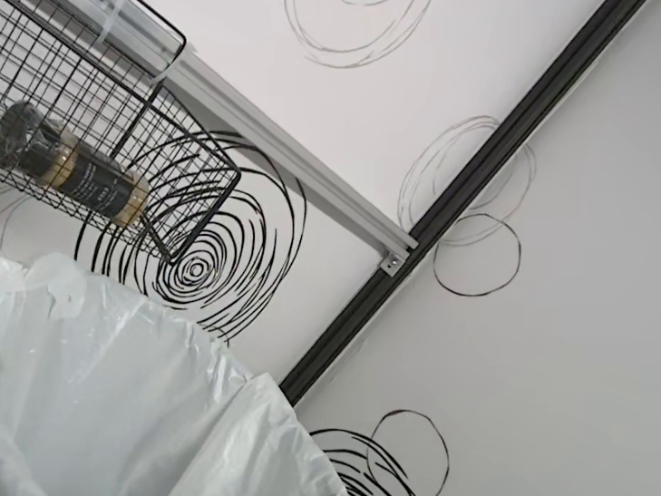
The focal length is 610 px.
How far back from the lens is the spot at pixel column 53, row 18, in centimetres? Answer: about 44.7 cm
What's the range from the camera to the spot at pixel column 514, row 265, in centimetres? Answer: about 89.2 cm
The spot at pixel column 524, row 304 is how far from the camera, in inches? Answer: about 34.2 in
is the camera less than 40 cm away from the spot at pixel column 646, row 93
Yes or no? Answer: no
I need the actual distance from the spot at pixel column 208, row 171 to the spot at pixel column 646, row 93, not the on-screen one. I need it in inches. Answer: about 22.7 in
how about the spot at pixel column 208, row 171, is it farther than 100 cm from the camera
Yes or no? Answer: no
